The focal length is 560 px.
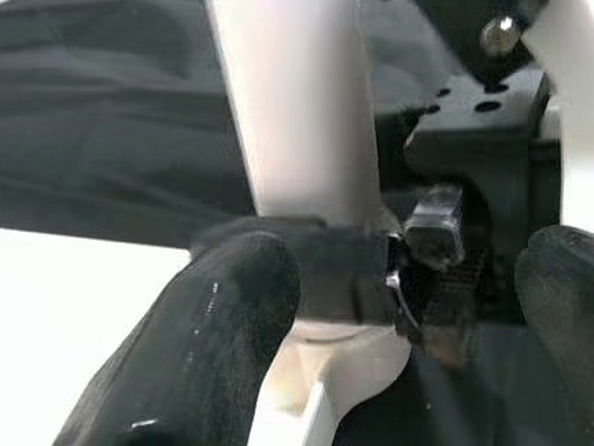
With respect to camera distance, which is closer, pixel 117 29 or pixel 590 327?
pixel 590 327

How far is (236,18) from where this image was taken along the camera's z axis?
0.13 meters

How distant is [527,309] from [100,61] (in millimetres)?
349

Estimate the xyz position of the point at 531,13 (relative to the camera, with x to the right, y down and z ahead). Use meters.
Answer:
(0.037, -0.034, 0.085)

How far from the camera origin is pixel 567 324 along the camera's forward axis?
0.257ft

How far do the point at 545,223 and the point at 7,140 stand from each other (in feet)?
0.98

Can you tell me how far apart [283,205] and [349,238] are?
0.04m

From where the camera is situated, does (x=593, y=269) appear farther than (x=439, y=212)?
No

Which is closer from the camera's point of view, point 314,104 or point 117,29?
point 314,104

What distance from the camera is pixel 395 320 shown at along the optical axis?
111mm

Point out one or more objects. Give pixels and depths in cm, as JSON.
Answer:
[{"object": "leg", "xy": [291, 62], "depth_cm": 12.8}]

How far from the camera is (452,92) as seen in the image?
130mm

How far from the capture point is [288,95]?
13.2 cm

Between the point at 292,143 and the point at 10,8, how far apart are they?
0.39 metres

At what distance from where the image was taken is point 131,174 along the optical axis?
28.8cm

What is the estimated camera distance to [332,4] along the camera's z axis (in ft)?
0.41

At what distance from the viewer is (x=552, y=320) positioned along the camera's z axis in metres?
0.09

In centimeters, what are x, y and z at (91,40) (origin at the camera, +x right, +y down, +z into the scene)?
(-14.4, -12.8, 40.8)
